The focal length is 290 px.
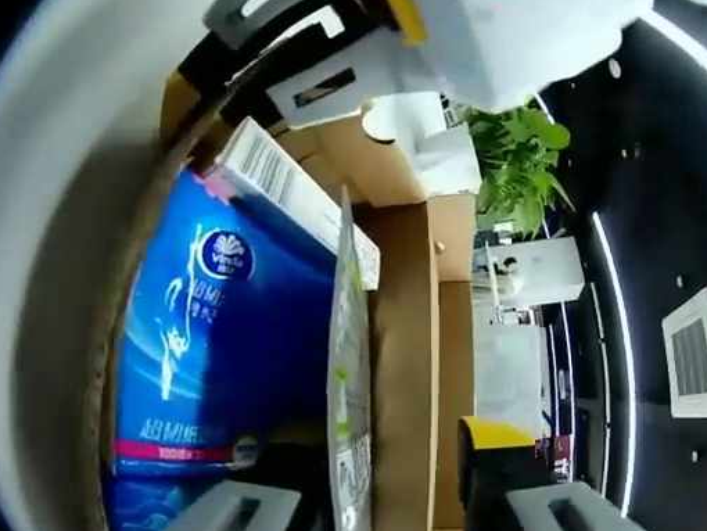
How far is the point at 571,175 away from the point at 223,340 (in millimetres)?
5556

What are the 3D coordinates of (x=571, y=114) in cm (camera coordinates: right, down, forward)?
(332.0, -252.4, 319.5)

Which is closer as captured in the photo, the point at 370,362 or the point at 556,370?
the point at 370,362

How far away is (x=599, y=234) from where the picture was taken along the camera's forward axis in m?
3.30

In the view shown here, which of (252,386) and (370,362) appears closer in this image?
(252,386)

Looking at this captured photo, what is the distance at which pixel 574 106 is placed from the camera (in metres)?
3.04

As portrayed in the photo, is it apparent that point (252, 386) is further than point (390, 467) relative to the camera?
No

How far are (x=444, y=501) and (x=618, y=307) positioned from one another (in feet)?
14.55

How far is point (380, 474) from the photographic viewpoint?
0.477ft

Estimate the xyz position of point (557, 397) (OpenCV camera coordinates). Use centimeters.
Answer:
(383.0, 246.4, 411.2)

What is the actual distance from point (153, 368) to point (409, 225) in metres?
0.20

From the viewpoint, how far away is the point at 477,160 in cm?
56.3

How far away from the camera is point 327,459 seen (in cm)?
7.4

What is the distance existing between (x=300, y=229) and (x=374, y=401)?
0.380 ft

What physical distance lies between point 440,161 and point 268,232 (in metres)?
0.56

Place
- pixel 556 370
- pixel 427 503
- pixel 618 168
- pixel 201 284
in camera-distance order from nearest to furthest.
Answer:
pixel 201 284 → pixel 427 503 → pixel 618 168 → pixel 556 370

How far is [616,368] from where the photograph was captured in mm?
2808

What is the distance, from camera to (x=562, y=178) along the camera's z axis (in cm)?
415.7

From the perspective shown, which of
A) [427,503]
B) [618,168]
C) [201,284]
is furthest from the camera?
[618,168]

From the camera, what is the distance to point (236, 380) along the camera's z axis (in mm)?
89

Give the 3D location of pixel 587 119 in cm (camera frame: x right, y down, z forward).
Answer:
(326.7, -225.0, 282.7)

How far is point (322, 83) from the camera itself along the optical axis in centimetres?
10.0

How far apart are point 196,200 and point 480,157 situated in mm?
606
